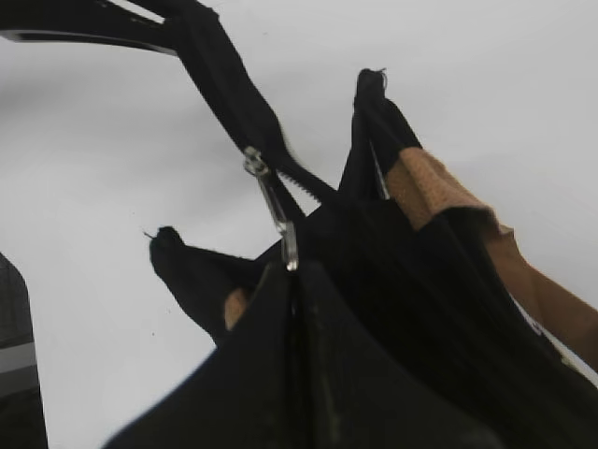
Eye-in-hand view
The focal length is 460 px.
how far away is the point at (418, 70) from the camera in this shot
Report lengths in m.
0.369 m.

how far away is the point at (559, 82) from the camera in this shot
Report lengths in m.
0.359 m.

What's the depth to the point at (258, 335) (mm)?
84 mm.

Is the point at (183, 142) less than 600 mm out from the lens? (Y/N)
Y.

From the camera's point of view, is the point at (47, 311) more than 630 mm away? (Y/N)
N.

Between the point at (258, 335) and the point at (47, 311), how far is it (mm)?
311 mm.

